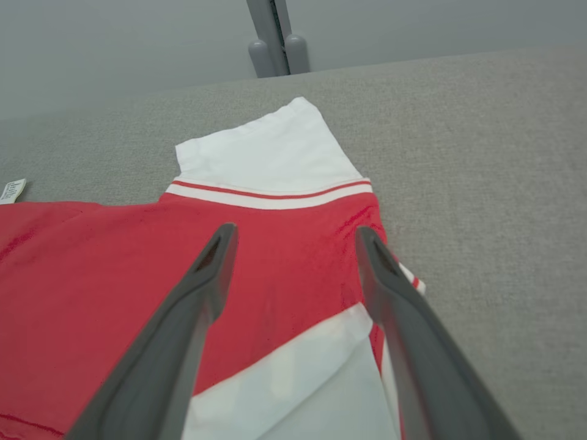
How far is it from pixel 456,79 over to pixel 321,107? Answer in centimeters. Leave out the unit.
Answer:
12.6
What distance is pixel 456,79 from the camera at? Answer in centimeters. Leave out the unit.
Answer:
26.7
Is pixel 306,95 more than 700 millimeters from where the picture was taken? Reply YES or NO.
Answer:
NO.
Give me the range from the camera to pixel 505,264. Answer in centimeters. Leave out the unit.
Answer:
18.2
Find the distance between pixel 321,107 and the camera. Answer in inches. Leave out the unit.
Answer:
10.9
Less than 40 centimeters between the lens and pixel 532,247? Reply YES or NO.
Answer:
YES.
